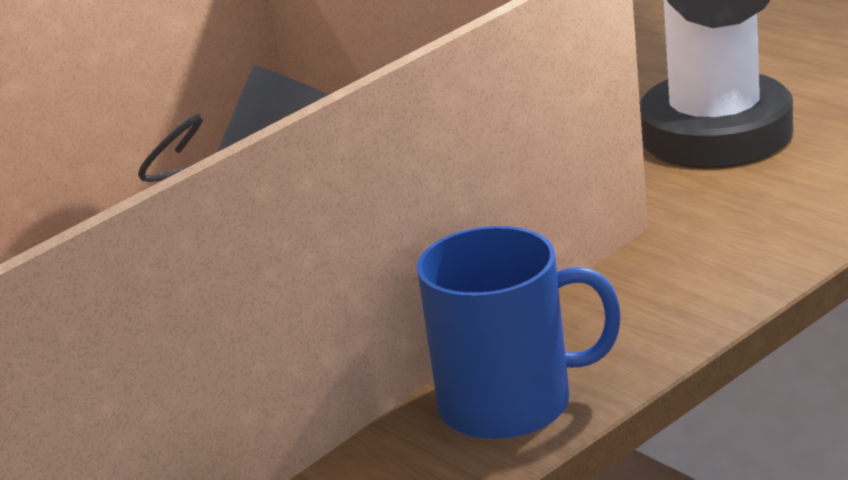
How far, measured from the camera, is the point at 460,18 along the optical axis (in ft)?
4.041

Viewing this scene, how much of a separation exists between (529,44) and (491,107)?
0.051 m

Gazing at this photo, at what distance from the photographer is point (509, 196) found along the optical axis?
1.070 metres

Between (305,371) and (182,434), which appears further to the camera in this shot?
(305,371)

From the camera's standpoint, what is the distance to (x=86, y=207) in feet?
4.273

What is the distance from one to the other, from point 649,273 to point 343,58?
359 millimetres

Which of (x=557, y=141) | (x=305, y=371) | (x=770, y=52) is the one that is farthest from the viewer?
(x=770, y=52)

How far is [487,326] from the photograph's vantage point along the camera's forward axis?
3.122ft

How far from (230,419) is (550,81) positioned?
12.68 inches

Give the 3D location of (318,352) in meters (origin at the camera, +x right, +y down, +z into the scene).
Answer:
(-0.064, 0.069, 0.971)

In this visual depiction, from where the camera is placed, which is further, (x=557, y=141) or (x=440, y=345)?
(x=557, y=141)

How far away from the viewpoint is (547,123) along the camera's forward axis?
1.081 metres

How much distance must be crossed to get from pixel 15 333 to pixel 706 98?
65.6 cm

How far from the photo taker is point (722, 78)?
1262mm

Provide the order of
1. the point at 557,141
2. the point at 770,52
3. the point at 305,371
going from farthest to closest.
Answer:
1. the point at 770,52
2. the point at 557,141
3. the point at 305,371

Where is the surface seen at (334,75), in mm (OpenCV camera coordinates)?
(-77, -142, 1372)

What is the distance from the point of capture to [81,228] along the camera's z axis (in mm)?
823

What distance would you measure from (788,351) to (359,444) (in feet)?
3.279

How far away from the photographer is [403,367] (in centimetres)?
103.4

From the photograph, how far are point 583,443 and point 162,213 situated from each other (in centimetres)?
30.0

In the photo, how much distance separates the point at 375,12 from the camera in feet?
4.260

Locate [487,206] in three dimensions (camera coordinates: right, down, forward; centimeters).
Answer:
(4.2, -2.2, 105.6)

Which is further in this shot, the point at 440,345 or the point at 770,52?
the point at 770,52
